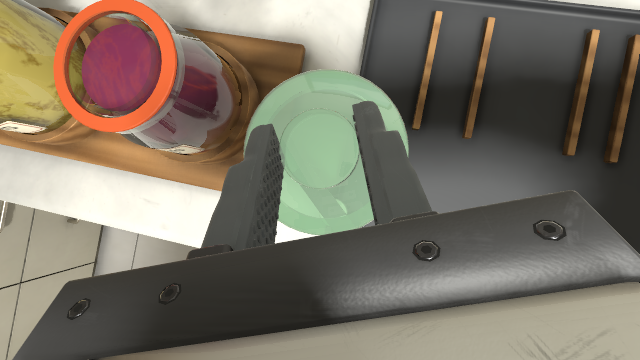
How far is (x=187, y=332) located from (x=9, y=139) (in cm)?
42.5

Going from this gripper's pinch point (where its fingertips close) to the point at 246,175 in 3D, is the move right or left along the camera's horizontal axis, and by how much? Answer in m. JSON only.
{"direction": "left", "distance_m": 0.024}

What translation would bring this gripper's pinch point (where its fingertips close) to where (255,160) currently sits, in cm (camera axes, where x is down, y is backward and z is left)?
(1.4, 2.7, 2.3)

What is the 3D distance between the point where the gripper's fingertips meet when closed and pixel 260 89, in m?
0.18

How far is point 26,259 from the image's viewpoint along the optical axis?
37.21 inches

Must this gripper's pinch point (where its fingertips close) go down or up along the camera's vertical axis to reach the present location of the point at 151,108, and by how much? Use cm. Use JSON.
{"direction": "up", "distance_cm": 2.1}

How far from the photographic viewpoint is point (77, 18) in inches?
8.00

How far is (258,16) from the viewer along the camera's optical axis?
323 mm

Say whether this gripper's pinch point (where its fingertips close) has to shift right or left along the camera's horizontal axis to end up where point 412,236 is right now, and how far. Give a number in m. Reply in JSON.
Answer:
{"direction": "right", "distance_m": 0.019}

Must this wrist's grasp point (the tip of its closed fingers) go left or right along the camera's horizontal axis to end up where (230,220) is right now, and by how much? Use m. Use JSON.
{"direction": "left", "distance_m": 0.025}

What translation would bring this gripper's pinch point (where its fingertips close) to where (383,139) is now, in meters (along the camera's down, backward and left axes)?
(0.008, 0.038, -0.023)

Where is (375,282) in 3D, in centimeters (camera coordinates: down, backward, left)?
(1.8, -5.6, -1.0)

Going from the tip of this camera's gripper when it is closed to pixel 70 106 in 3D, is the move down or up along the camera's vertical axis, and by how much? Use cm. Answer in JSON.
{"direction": "up", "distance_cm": 2.4}

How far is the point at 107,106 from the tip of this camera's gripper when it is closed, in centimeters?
14.6

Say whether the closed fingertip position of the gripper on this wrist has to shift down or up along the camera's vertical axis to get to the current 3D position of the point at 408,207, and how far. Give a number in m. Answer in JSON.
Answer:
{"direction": "down", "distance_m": 0.029}

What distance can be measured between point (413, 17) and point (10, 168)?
44.8cm

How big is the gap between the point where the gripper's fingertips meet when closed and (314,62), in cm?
18.7

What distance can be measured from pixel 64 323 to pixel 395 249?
6.7 centimetres

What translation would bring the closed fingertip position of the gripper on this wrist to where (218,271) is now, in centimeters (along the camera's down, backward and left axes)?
(4.0, 8.4, 1.9)

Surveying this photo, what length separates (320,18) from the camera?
314mm
